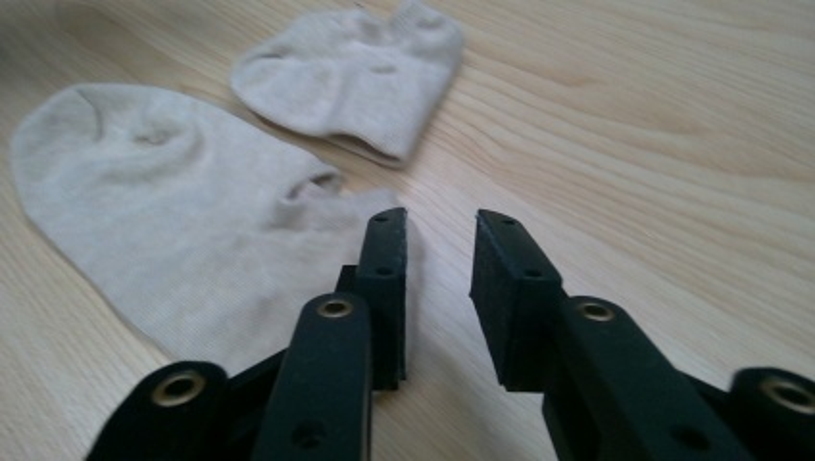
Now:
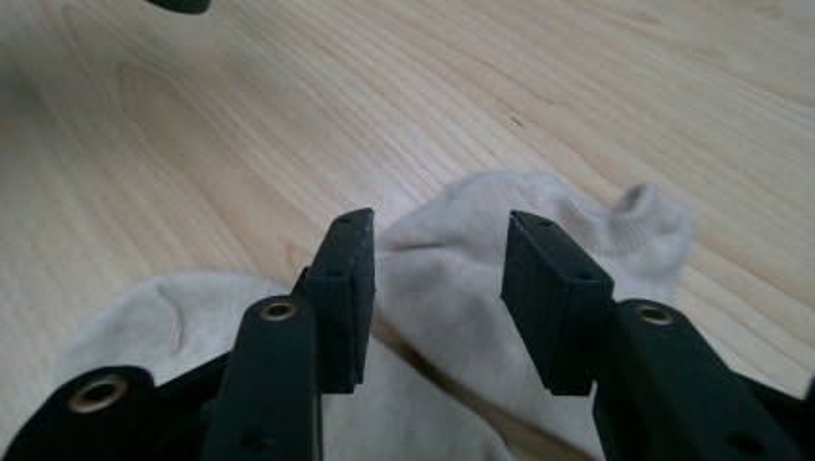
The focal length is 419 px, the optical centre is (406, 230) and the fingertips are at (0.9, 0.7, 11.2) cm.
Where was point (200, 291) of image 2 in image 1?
[110, 96]
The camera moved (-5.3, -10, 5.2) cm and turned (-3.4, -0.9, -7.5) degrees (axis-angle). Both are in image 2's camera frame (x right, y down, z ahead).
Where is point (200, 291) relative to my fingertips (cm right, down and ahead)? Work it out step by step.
Match in image 1: (110, 96)
Lens distortion: small
With the camera's turn undone = (110, 96) rotated by (3.4, 0.9, 7.5) degrees = (135, 32)
Parallax in y = 32 - 291 = -259 px
Pixels from centre = 32 - 230 = -198 px
Depth = (focal length · move down - pixels from centre · move ahead) / parallax = (419 · (-10) - (-198) · 5.2) / (-259) = (-4190 - (-1029.6)) / (-259) = -3160.4 / (-259) = 12.2 cm
Right of the camera = (x - centre x) · depth / focal length = (200 - 406) · 12.2 / 419 = -6.0 cm
Down from the camera = (y - centre y) · depth / focal length = (291 - 230) · 12.2 / 419 = 1.8 cm
Offset = (right, down, depth) - fingertips = (-6.0, 1.8, 12.2) - (0.9, 0.7, 11.2) = (-6.9, 1.1, 1.0) cm
Between the fingers? no
